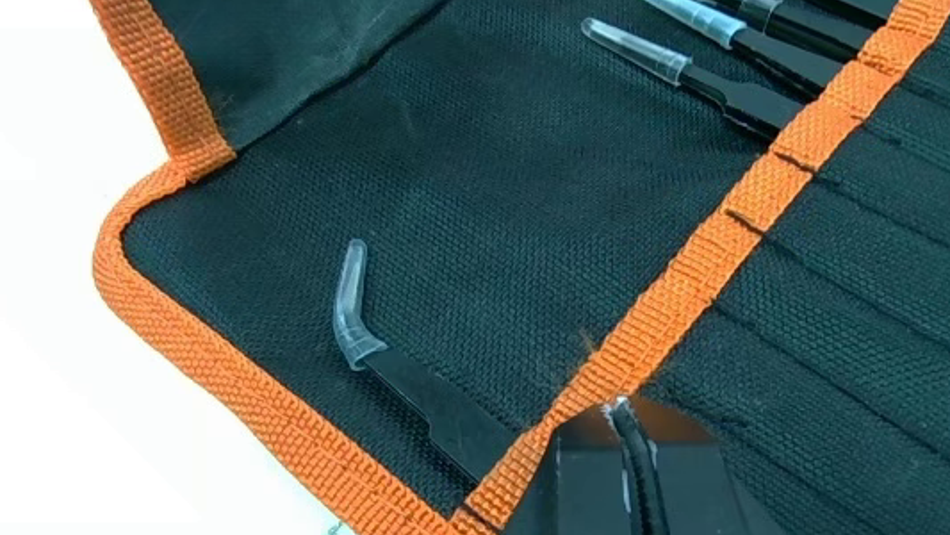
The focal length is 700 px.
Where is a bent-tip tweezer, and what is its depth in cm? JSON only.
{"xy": [801, 68], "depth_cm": 13.7}
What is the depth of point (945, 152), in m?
0.127
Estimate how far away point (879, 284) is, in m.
0.113
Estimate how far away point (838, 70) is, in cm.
13.7
